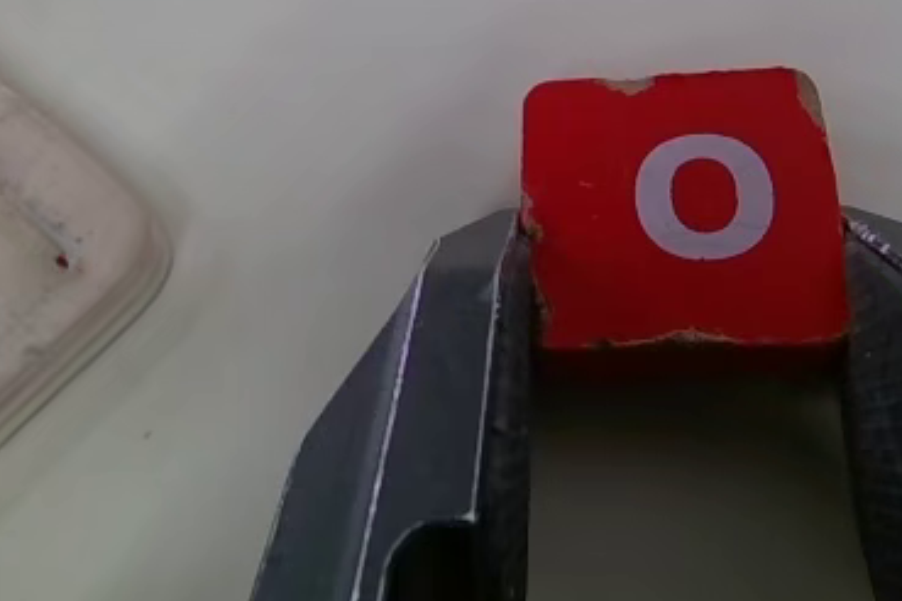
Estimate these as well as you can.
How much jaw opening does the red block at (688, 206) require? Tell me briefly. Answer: roughly 1.2 inches
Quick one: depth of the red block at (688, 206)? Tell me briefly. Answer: 3.7 inches, roughly.
